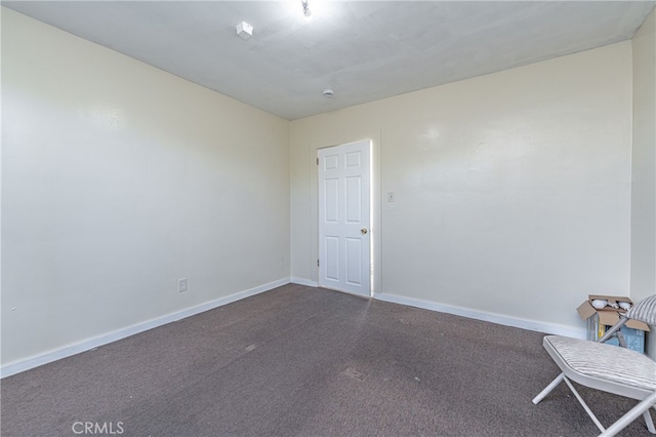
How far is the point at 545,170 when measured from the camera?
2660 millimetres

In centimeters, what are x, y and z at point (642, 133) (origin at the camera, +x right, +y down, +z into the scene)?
(246, -66, 217)

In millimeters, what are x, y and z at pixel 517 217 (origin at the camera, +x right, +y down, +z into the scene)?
(1910, -5, 2801)

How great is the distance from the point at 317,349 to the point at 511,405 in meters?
1.39

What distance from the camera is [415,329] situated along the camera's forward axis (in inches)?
108

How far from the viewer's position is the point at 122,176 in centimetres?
254

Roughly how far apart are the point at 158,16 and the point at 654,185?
3791 millimetres

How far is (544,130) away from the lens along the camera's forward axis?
105 inches

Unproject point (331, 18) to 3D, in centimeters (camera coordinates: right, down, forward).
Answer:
(3, -148, 205)

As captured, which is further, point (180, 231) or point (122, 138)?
point (180, 231)

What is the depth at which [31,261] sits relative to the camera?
207cm

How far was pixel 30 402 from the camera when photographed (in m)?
1.71

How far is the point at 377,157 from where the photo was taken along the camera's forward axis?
11.9 feet

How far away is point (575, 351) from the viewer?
149cm

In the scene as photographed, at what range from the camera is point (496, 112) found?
9.41 feet

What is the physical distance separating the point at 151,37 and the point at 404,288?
3580mm

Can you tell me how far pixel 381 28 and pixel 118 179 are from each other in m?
2.60

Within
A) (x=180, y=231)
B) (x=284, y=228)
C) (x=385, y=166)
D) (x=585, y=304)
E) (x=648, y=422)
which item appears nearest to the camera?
(x=648, y=422)

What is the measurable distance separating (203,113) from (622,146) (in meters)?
4.09

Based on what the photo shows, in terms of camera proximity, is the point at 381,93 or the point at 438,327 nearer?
the point at 438,327

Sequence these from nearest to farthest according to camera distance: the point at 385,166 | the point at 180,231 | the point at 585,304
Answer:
the point at 585,304 < the point at 180,231 < the point at 385,166

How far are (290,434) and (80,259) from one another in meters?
2.20

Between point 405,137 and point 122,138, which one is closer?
point 122,138
